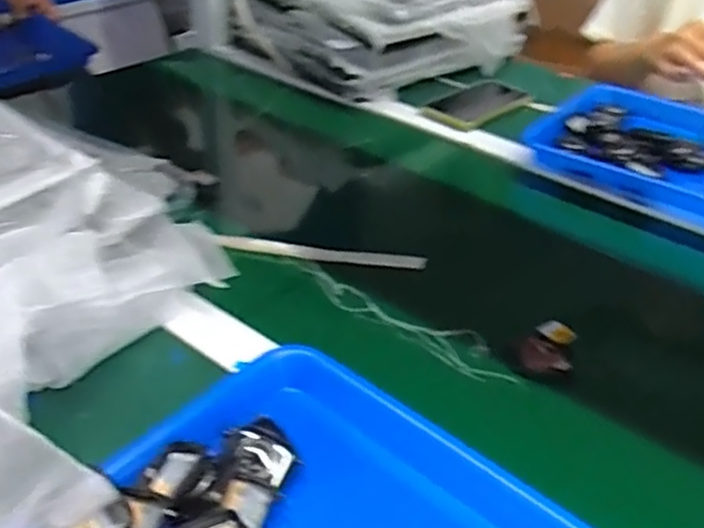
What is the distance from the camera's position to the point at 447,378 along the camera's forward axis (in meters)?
0.500

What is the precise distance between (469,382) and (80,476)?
26.9 centimetres

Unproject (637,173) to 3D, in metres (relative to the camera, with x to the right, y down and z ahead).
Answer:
(0.300, -0.096, 0.702)

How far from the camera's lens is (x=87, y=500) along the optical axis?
1.156ft

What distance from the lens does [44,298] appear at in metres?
0.389

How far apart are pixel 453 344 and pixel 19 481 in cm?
30.0

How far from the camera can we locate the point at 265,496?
385mm

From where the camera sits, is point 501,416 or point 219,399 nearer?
point 219,399

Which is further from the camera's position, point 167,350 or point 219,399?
point 167,350

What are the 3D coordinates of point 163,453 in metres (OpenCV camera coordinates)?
(-0.109, 0.111, 0.400)

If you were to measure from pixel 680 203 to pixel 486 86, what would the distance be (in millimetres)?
358

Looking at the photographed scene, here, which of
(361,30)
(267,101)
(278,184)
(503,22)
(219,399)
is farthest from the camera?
(278,184)

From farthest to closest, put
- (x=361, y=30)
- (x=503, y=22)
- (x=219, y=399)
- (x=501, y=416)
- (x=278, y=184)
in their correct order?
(x=278, y=184), (x=503, y=22), (x=361, y=30), (x=501, y=416), (x=219, y=399)

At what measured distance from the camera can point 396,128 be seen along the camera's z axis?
913 mm

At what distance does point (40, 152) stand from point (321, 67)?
0.500m

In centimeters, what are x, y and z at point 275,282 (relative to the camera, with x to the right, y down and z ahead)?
(-6.5, 1.6, 58.5)

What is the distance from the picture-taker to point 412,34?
2.886ft

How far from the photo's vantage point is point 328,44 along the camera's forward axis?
33.36 inches

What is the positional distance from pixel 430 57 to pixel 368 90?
0.095 meters

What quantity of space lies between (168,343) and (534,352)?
273 millimetres

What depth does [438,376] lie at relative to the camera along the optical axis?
0.504 metres

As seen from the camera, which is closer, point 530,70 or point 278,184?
point 530,70

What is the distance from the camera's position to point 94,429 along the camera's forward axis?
47.7 cm
